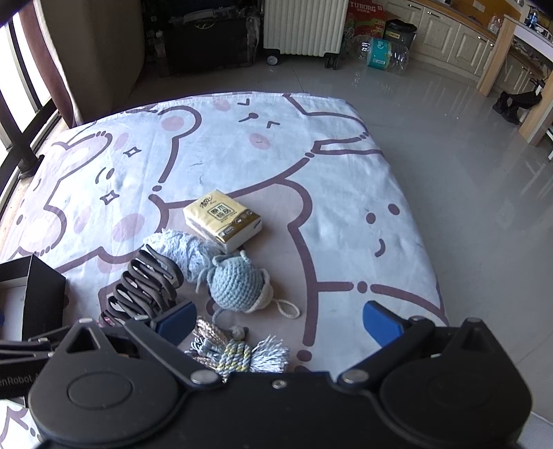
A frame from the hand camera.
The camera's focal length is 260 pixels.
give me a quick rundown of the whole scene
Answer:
A black gripper with blue tips is held over a table with a pale patterned cloth. A few small items are grouped on the cloth, including a small box, a black coiled item and a blue-grey knitted item, with a black open box at the left edge. Behind the table there's a shiny grey floor, a white radiator and some kitchen-style cabinets.
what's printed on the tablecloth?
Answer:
Cartoon animal outlines with pinkish spots
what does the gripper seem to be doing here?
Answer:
Picking up small items from a table
How far is the spot near [221, 217] from me, looking through this camera?
Answer:
About 26.4 centimeters.
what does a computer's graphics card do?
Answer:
It renders images and video for output to a display.
